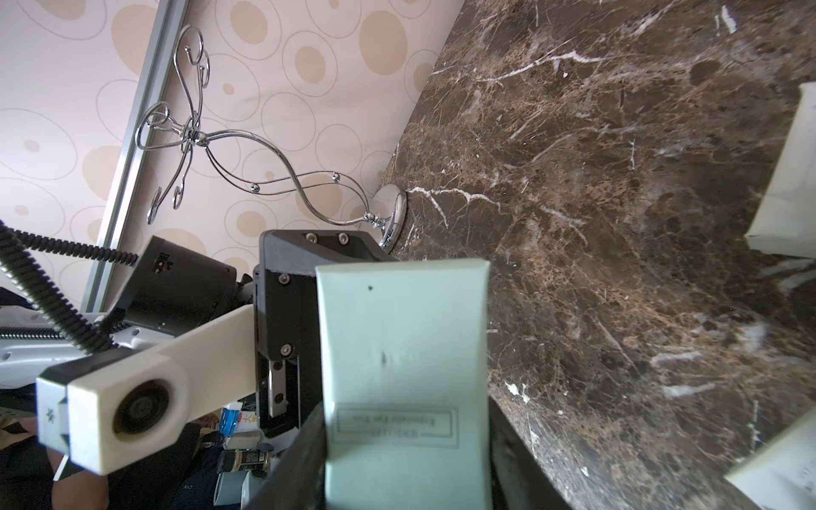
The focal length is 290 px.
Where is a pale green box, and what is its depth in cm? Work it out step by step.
Location: (403, 314)
Edge pixels: (323, 385), (486, 384)
Span in the image = sqrt((486 - 323)^2 + (385 - 384)^2) = 163 px
Actual span ≈ 4.5 cm
Depth = focal length * actual span / span in the image = 290 * 4.5 / 163 = 8.0 cm
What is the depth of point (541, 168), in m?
0.291
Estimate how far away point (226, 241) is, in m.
0.631
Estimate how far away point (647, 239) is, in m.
0.198
